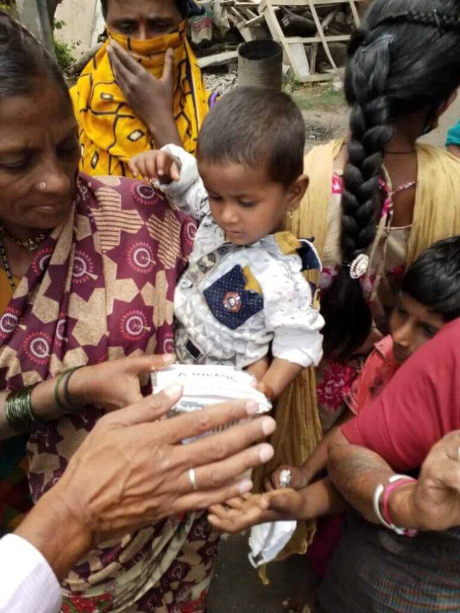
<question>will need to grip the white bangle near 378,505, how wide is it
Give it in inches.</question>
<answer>About 2.3 in, judging by the image.</answer>
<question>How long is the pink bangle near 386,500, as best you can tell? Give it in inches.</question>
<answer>It's 2.5 in long.</answer>
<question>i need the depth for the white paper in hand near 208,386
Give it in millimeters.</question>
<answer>Estimated at 948 mm.</answer>
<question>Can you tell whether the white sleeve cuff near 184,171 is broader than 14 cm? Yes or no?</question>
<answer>No.</answer>
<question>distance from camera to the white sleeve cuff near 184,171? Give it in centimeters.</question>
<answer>Somewhere near 112.2 cm.</answer>
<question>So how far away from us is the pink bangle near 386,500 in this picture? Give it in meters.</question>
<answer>That's 0.939 m.</answer>
